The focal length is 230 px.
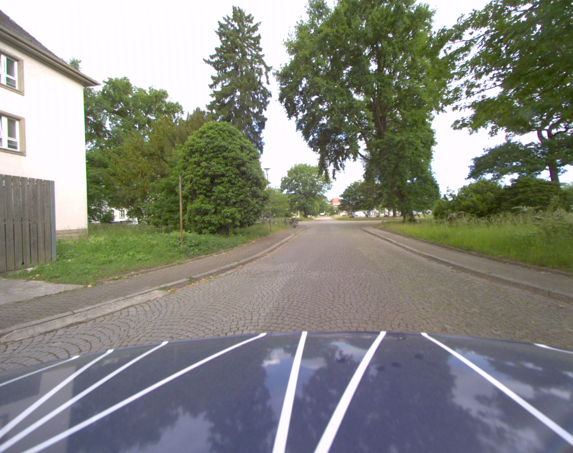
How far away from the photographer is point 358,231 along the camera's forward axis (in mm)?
20880

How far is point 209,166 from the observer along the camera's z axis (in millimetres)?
12636

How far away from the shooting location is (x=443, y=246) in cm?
954

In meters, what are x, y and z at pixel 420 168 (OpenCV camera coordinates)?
(12.83, -5.52, 20.89)

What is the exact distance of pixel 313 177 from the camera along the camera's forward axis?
71.1 metres

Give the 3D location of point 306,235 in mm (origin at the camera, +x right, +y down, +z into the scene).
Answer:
(1669, 728, 18868)

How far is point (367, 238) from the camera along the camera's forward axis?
15489 millimetres

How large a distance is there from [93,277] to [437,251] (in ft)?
37.2

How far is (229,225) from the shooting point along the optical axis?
43.1 feet

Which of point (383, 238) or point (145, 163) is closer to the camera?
point (383, 238)

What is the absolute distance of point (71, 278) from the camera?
20.7ft

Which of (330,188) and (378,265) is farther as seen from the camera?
(330,188)

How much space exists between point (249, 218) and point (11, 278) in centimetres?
882

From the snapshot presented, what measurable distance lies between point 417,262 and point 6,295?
35.7ft

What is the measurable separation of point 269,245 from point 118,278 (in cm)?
750

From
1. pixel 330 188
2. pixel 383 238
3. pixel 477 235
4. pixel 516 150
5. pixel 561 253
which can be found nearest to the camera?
pixel 561 253

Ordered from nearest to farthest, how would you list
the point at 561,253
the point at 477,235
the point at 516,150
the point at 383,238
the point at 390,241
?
the point at 561,253
the point at 477,235
the point at 390,241
the point at 383,238
the point at 516,150

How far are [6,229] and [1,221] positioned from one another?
220mm

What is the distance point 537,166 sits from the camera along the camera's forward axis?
15.2 meters

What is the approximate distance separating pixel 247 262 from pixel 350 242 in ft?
22.6

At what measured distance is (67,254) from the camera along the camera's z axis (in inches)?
338

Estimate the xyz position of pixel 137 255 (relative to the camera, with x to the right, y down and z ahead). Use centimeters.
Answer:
(-490, 93, 821)

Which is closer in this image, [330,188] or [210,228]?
[210,228]
